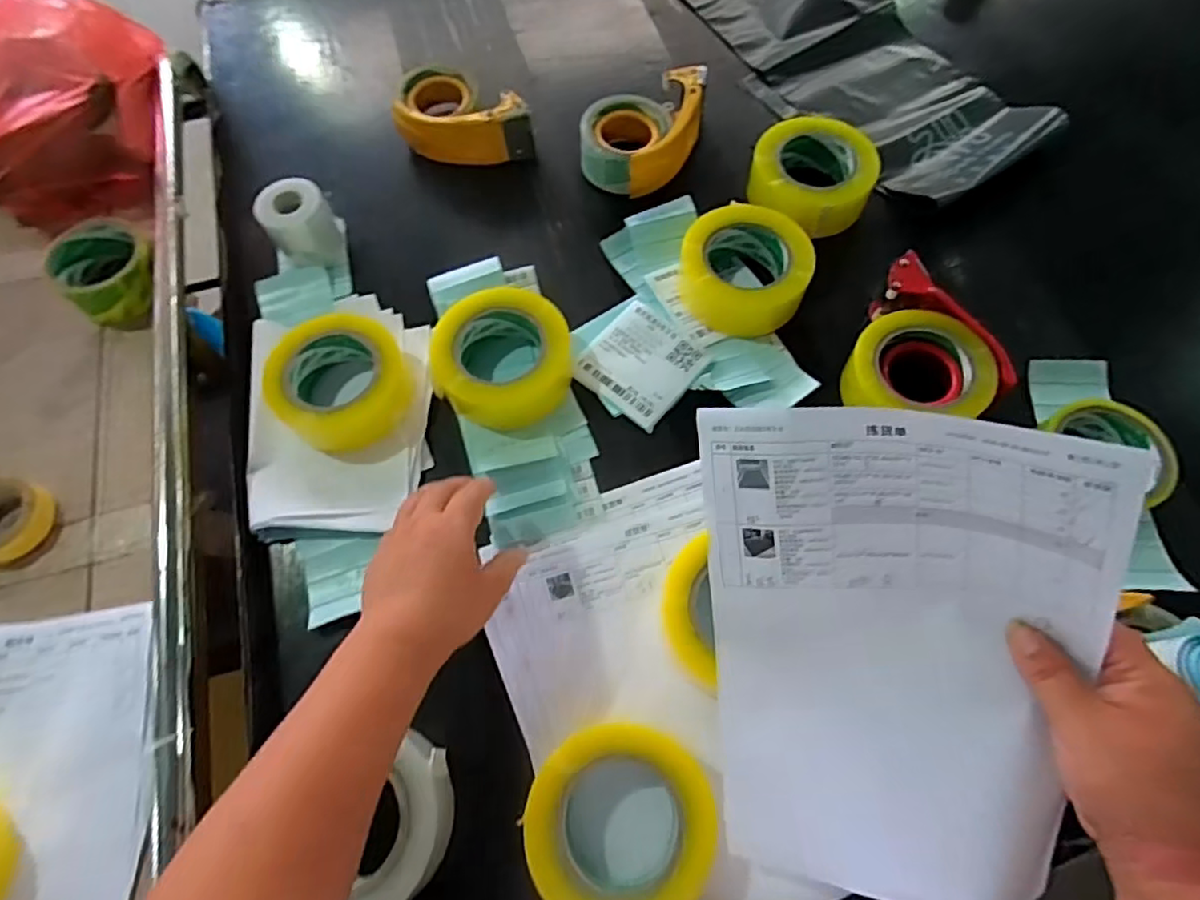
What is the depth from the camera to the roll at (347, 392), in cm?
60.5
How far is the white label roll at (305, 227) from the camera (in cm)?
69.1
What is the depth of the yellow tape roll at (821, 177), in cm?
71.1
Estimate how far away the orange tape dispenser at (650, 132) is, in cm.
74.2
